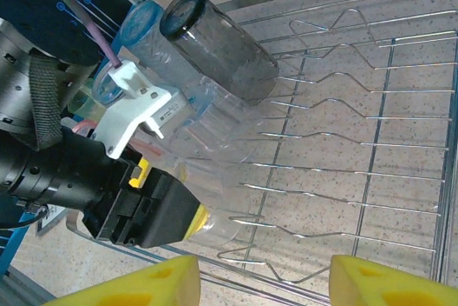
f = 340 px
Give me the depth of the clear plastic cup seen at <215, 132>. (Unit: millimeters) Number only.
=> 371
